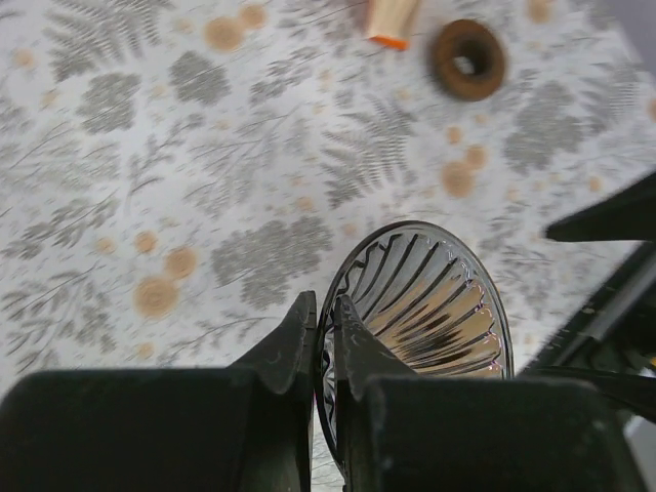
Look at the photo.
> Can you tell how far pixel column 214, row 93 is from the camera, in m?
Roughly 0.423 m from the viewpoint.
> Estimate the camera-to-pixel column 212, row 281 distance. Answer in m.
0.407 m, roughly.
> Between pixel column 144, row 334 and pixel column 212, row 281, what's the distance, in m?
roughly 0.082 m
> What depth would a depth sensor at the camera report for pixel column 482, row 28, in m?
It's 0.486 m away.
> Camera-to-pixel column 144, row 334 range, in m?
Its depth is about 0.387 m.
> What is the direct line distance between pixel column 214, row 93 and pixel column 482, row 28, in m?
Close to 0.333 m.
